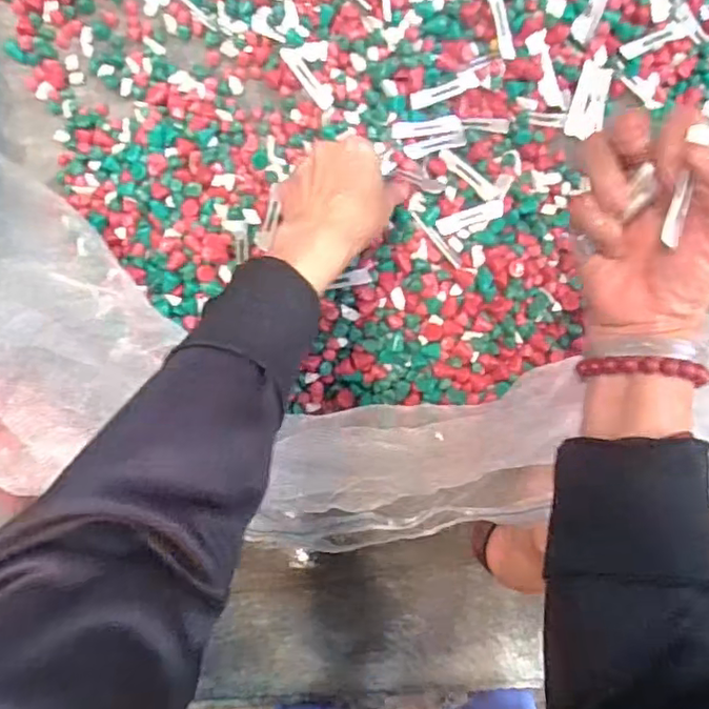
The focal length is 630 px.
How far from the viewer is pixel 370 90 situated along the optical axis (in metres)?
0.515

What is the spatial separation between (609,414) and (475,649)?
12.14 inches

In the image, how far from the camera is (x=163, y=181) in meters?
0.523

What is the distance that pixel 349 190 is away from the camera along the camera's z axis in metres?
0.404

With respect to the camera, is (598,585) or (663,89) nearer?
(598,585)

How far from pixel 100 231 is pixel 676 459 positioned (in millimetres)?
457

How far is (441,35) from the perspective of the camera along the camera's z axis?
0.498m

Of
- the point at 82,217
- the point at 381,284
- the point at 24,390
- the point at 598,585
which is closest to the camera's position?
the point at 598,585

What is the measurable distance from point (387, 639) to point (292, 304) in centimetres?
34.2

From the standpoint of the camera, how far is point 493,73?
51.1 cm

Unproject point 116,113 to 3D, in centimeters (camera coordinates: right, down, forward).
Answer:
(-19.1, -19.5, 53.8)

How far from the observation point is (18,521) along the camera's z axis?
9.10 inches

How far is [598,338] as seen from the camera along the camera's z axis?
336 mm

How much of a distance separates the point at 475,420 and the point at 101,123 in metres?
0.386

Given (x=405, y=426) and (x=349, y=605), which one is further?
(x=349, y=605)

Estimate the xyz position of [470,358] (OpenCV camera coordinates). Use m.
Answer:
(0.094, 0.003, 0.502)

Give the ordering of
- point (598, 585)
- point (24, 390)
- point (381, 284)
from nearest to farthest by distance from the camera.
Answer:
1. point (598, 585)
2. point (24, 390)
3. point (381, 284)

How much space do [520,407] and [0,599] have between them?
0.297 meters

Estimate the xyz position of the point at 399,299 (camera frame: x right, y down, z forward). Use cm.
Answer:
(3.5, -4.2, 49.2)

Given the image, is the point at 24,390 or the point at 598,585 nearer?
the point at 598,585

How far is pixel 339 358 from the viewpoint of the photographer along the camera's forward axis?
0.497 meters

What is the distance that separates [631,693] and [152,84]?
53.5 cm

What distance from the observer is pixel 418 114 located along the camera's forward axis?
0.515 metres
